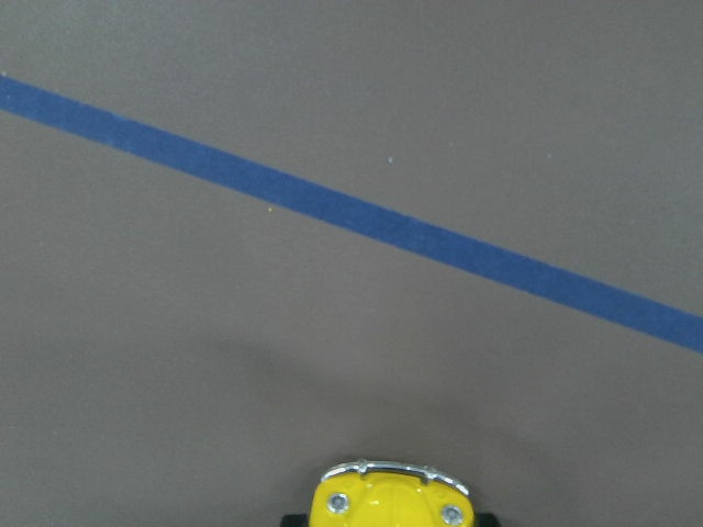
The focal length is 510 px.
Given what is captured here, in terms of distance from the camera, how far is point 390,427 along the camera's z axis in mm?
160

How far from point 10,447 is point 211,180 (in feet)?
0.352

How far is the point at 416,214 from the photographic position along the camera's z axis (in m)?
0.155

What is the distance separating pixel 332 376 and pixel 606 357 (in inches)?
3.34

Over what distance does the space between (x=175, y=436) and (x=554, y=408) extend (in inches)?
4.69

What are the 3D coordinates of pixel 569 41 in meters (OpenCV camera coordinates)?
(0.064, -0.066, 0.150)

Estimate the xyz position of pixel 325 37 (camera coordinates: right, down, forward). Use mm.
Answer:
(-8, -68, 151)

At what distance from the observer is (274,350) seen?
0.159 metres

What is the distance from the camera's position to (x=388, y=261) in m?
0.156

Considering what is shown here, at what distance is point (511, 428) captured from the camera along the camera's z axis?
16.0cm

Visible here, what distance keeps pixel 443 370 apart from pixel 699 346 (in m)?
0.079

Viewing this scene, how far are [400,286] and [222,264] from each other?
5.5cm

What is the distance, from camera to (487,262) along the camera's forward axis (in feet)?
0.512

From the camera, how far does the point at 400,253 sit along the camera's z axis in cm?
15.6

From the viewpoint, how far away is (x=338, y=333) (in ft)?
0.518

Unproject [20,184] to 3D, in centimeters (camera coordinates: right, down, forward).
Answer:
(-10.2, -2.5, 15.6)

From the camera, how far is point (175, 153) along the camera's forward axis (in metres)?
0.155

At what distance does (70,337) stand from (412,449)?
4.43 inches
